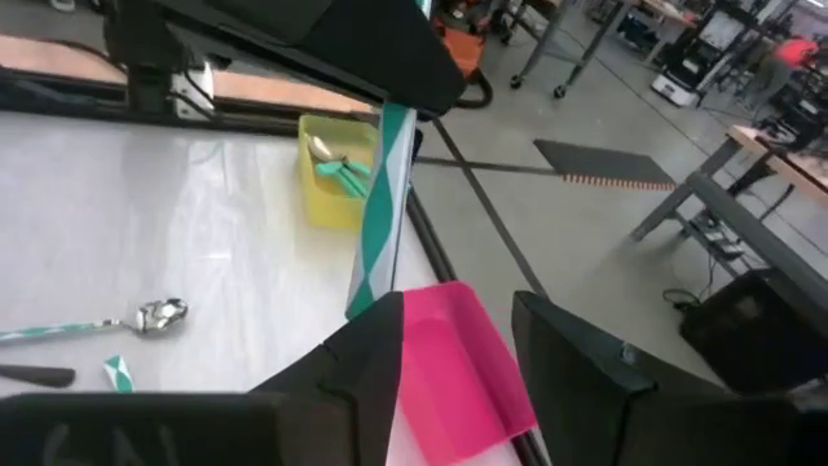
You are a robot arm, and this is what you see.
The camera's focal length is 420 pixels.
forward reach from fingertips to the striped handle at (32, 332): 21.8 centimeters.
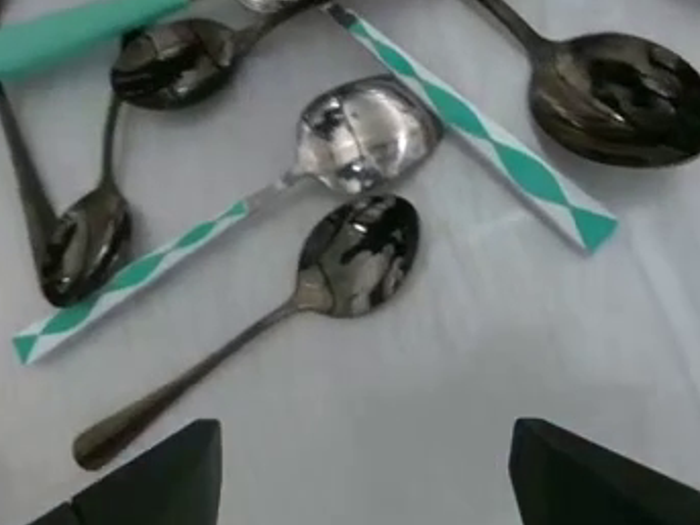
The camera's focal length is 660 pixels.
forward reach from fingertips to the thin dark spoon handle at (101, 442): 14.7 centimeters.
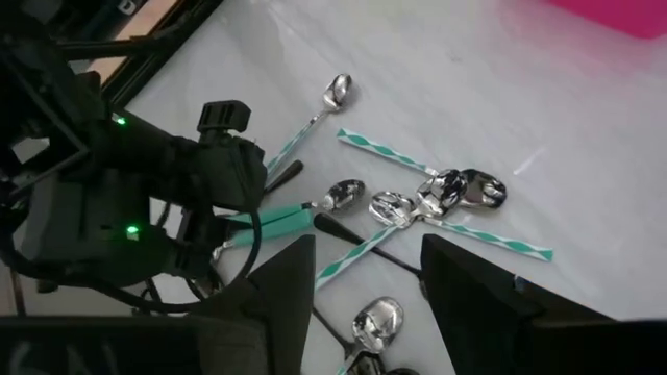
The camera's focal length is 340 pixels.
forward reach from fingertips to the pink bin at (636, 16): 24.7 centimeters.
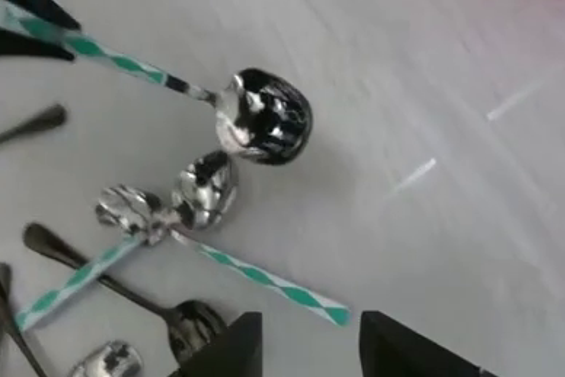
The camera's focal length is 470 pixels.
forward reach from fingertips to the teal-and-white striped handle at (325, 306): 14.3 centimeters.
